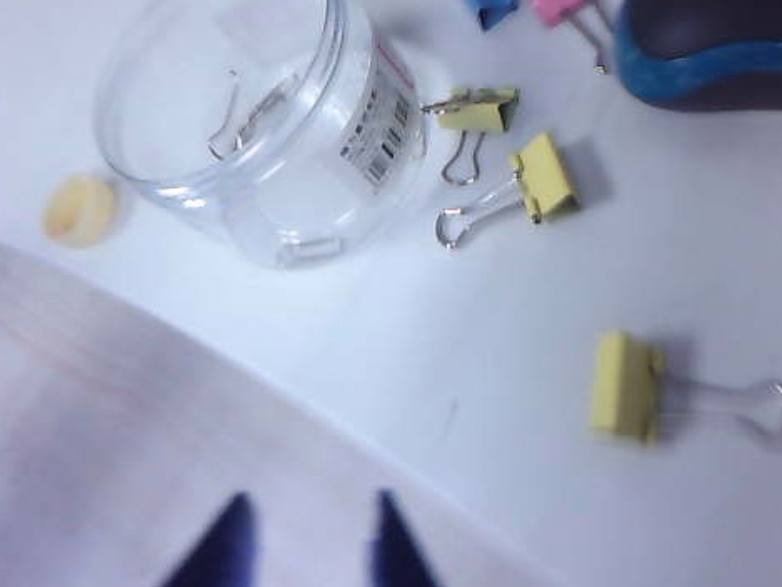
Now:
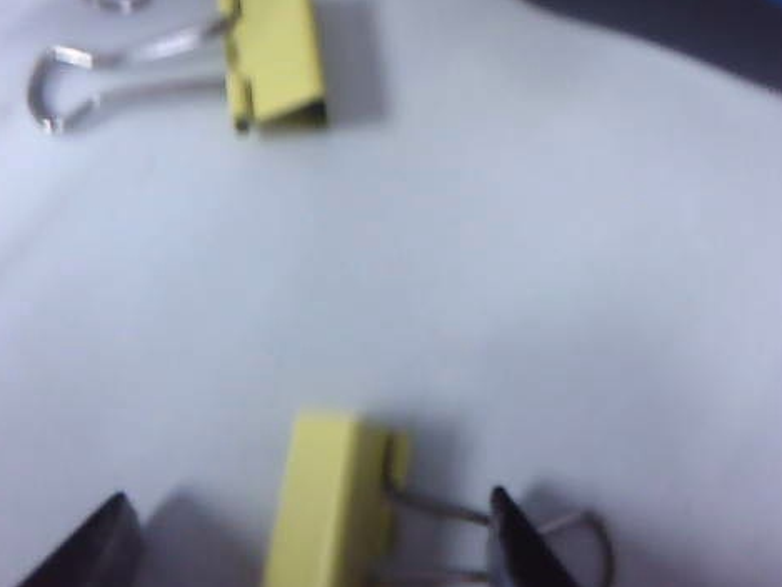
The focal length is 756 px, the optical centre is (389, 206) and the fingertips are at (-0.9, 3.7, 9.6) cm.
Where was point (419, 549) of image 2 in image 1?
[677, 403]
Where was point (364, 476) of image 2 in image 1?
[633, 362]
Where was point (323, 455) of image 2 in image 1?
[608, 352]
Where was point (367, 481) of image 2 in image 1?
[637, 366]
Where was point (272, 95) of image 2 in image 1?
[547, 201]
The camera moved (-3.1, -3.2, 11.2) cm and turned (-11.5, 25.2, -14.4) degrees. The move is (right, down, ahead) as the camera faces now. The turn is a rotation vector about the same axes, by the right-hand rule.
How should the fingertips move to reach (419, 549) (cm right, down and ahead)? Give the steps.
Same point in image 1: (677, 403)
Lens distortion: small
Without the rotation = (677, 403) rotated by (11.5, -25.2, 14.4) degrees = (296, 260)
Parallax in y = 260 - 549 = -289 px
Pixels from centre = 260 - 206 = 54 px
Depth = (focal length * move down - pixels from centre * move ahead) / parallax = (756 * (-3.2) - 54 * 11.2) / (-289) = (-2419.2 - 604.8) / (-289) = -3024 / (-289) = 10.5 cm
Right of the camera = (x - centre x) * depth / focal length = (419 - 389) * 10.5 / 756 = 0.4 cm
Down from the camera = (y - centre y) * depth / focal length = (549 - 206) * 10.5 / 756 = 4.8 cm
Offset = (right, down, depth) - fingertips = (0.4, 4.8, 10.5) - (-0.9, 3.7, 9.6) = (1.3, 1.1, 0.9) cm
Between the fingers? maybe
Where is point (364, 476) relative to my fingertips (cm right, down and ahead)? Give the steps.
Same point in image 1: (633, 362)
Lens distortion: small
Without the rotation = (633, 362) rotated by (11.5, -25.2, 14.4) degrees = (268, 216)
Parallax in y = 216 - 476 = -260 px
Pixels from centre = 216 - 206 = 10 px
Depth = (focal length * move down - pixels from centre * move ahead) / parallax = (756 * (-3.2) - 10 * 11.2) / (-260) = (-2419.2 - 112) / (-260) = -2531.2 / (-260) = 9.7 cm
Right of the camera = (x - centre x) * depth / focal length = (364 - 389) * 9.7 / 756 = -0.3 cm
Down from the camera = (y - centre y) * depth / focal length = (476 - 206) * 9.7 / 756 = 3.5 cm
Offset = (right, down, depth) - fingertips = (-0.3, 3.5, 9.7) - (-0.9, 3.7, 9.6) = (0.6, -0.2, 0.1) cm
Between the fingers? yes
